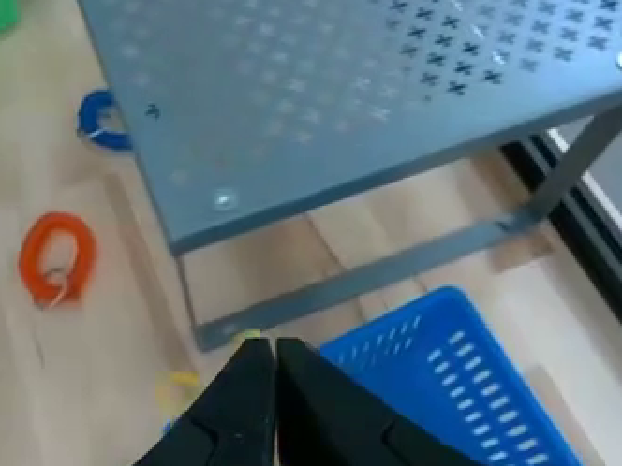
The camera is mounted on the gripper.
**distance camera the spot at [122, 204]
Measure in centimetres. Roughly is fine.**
36

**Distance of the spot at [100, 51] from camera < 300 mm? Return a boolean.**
True

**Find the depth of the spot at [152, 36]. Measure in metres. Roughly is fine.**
0.25

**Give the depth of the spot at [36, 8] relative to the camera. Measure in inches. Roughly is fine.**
17

